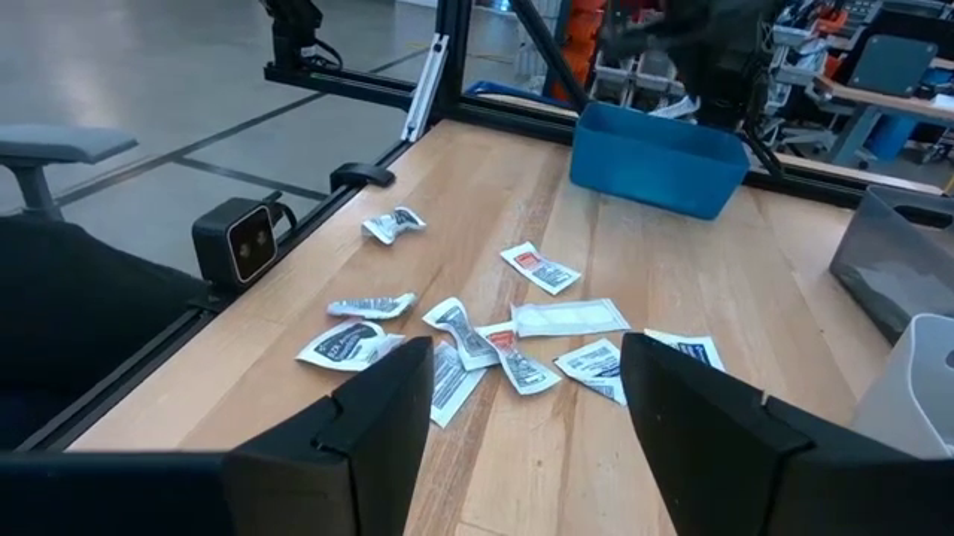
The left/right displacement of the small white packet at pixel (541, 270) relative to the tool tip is 3.8cm to the right.
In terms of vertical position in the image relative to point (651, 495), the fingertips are further up.
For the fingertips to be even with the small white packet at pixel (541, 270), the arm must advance 27.8cm.
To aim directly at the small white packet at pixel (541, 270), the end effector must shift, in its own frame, down.
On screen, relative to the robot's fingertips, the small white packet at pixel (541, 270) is higher.
